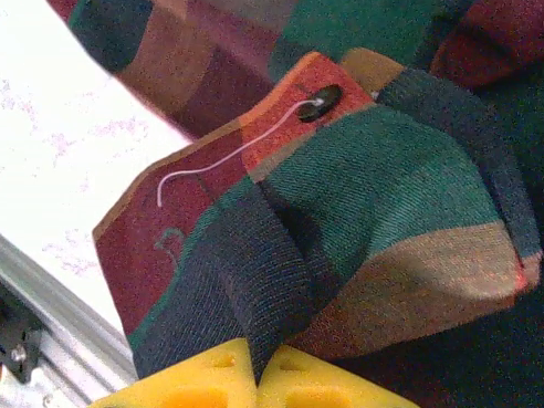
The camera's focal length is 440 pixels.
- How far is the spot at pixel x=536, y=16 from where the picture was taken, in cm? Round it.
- It's 12cm away.
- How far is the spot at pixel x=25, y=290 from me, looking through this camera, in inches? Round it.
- 15in.
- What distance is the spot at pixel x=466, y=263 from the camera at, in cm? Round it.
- The camera is 9cm from the spot at pixel x=466, y=263.
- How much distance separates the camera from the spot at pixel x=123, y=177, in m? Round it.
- Roughly 0.29m.
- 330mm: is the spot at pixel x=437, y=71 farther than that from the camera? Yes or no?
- no
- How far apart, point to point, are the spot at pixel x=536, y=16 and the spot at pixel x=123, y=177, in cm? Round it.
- Roughly 24cm.
